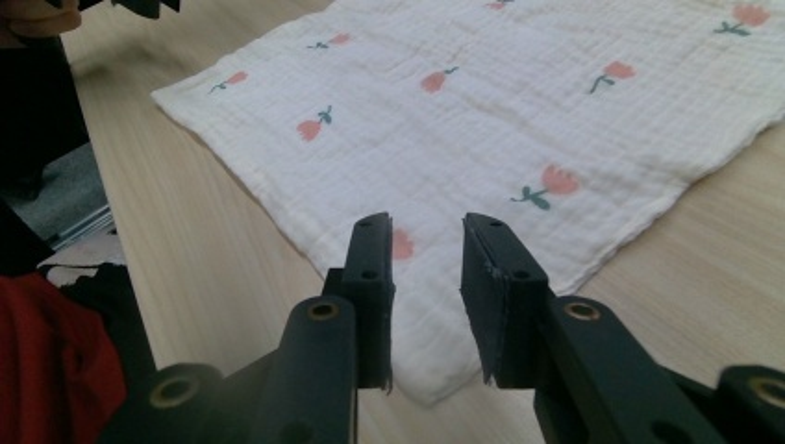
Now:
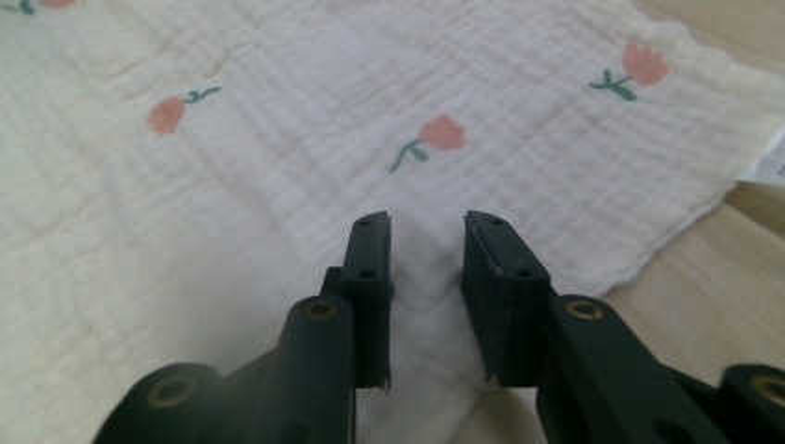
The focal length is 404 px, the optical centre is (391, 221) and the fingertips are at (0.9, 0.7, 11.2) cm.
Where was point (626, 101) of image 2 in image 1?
[742, 37]
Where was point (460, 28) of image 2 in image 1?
[609, 18]
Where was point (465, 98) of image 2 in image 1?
[626, 52]
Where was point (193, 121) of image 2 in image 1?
[451, 82]
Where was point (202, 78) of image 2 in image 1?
[446, 63]
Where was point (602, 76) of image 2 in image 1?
[721, 25]
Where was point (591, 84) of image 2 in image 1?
[715, 30]
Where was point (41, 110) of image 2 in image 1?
[352, 90]
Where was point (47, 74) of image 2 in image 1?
[348, 74]
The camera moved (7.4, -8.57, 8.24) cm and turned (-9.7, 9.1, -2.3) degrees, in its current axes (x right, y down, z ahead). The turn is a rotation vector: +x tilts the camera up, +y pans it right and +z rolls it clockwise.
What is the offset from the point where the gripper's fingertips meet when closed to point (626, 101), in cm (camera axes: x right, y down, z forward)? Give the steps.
In image 1: (742, 37)
Lens distortion: small
Without the rotation = (742, 37) rotated by (9.7, -9.1, 2.3) degrees = (674, -11)
Shift in y = -11 - 101 = -112 px
Pixels from centre = -11 - 221 = -232 px
Depth = (focal length × move down - pixels from centre × move ahead) / shift = (404 × (-8.57) - (-232) × 8.24) / (-112) = (-3462.28 - (-1911.68)) / (-112) = -1550.6 / (-112) = 13.8 cm
Right of the camera = (x - centre x) × depth / focal length = (626 - 391) × 13.8 / 404 = 8.0 cm
Down from the camera = (y - centre y) × depth / focal length = (101 - 221) × 13.8 / 404 = -4.1 cm
From the fingertips = (right, down, depth) - fingertips = (8.0, -4.1, 13.8) - (0.9, 0.7, 11.2) = (7.1, -4.8, 2.6) cm
Would closing now pinch that exact spot? no
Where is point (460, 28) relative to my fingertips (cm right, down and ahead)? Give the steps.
In image 1: (609, 18)
Lens distortion: small
Without the rotation = (609, 18) rotated by (9.7, -9.1, 2.3) degrees = (558, -48)
Shift in x = 558 - 460 = 98 px
Pixels from centre = 558 - 391 = 167 px
Depth = (focal length × move right - pixels from centre × move ahead) / shift = (404 × 7.4 - 167 × 8.24) / 98 = (2989.6 - 1376.08) / 98 = 1613.52 / 98 = 16.5 cm
Right of the camera = (x - centre x) × depth / focal length = (460 - 391) × 16.5 / 404 = 2.8 cm
Down from the camera = (y - centre y) × depth / focal length = (28 - 221) × 16.5 / 404 = -7.9 cm
From the fingertips = (right, down, depth) - fingertips = (2.8, -7.9, 16.5) - (0.9, 0.7, 11.2) = (1.9, -8.6, 5.3) cm
Would closing now pinch that exact spot? no
